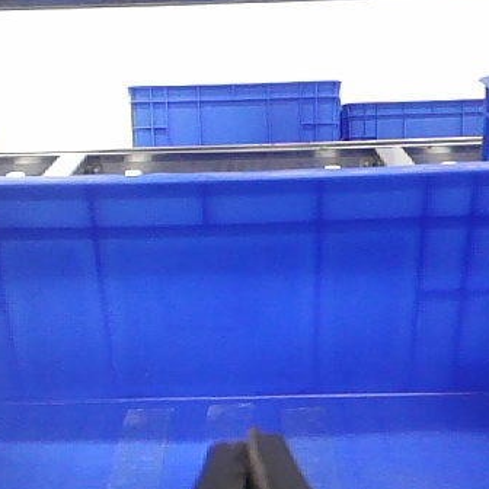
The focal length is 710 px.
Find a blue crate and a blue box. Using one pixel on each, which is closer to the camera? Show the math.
Blue crate: pixel (272, 112), depth ≈ 130.4 cm
Blue box: pixel (13, 360), depth ≈ 46.8 cm
Depths: 46.8 < 130.4
Closer: blue box
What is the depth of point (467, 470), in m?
0.409
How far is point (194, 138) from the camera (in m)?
1.313
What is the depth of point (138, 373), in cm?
47.2
